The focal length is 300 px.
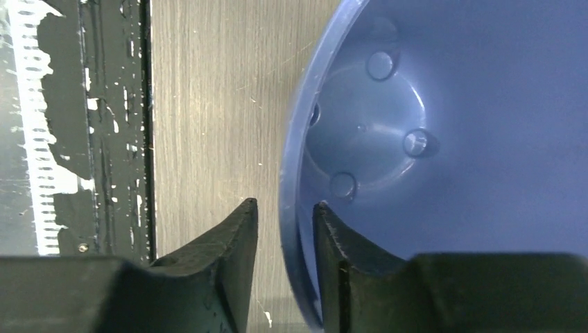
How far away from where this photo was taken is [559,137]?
0.771 feet

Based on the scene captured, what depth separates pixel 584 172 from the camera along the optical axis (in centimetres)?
22.3

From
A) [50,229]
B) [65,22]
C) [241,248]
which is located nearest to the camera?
[241,248]

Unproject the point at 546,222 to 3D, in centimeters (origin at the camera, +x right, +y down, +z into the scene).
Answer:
(20.5, 4.2, 23.8)

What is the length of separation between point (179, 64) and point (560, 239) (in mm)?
392

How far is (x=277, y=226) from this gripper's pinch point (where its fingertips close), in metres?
0.26

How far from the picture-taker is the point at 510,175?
27.4 centimetres

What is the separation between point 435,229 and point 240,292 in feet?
0.89

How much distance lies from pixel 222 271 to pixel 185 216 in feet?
1.07

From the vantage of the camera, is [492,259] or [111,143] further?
[111,143]

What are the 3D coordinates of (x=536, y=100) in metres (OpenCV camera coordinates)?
(0.204, -0.057, 0.245)

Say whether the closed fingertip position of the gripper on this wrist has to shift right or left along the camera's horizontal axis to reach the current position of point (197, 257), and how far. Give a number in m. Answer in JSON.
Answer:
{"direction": "left", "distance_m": 0.021}

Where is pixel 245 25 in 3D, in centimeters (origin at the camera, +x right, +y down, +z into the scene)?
(-5.1, -16.5, 34.0)

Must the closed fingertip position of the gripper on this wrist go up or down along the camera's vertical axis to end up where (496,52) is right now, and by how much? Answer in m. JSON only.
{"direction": "up", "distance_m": 0.119}

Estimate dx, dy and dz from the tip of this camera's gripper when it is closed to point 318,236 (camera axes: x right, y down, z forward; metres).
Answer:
(0.015, 0.009, -0.026)

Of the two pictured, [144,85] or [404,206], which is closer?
[144,85]

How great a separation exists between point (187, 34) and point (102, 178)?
0.646 feet

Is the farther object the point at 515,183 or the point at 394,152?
the point at 394,152

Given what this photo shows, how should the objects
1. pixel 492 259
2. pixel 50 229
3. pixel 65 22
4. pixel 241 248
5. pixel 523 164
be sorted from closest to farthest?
pixel 492 259 → pixel 241 248 → pixel 523 164 → pixel 65 22 → pixel 50 229

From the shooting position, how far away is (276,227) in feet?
1.31

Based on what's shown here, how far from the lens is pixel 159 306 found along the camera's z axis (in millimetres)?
48

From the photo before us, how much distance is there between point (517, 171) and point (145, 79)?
0.39 metres

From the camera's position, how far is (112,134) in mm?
347

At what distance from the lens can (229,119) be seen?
36.1 cm

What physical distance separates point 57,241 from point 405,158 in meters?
0.45

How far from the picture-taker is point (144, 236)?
0.38m

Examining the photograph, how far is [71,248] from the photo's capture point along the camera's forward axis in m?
0.37
